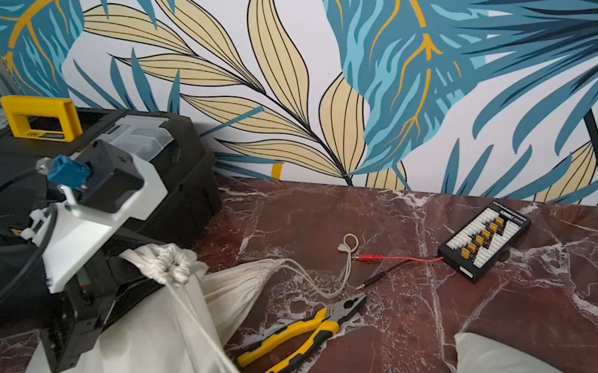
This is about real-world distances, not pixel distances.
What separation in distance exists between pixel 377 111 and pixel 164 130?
0.327 meters

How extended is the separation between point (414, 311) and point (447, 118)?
0.944 ft

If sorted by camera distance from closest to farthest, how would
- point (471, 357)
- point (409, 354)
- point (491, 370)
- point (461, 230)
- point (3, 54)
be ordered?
1. point (491, 370)
2. point (471, 357)
3. point (409, 354)
4. point (461, 230)
5. point (3, 54)

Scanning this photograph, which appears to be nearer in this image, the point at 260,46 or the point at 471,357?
the point at 471,357

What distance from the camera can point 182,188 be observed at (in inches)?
23.10

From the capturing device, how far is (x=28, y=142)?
1.982 ft

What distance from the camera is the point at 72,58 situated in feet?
2.396

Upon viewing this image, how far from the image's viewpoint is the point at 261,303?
1.753 feet

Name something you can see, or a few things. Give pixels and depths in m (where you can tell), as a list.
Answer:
- drawstring (231,365)
- red lead (382,257): 0.547 m

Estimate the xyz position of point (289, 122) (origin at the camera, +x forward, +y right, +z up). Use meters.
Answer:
(0.665, -0.011, 0.106)

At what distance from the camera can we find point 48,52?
0.738 m

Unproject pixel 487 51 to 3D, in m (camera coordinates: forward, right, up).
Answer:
(0.492, 0.270, 0.180)

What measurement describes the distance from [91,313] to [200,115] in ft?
1.610

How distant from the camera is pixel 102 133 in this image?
0.587m

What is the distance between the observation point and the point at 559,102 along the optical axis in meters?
0.497

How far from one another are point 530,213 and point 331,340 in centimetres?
37.6

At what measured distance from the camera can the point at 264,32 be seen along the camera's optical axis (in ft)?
1.918
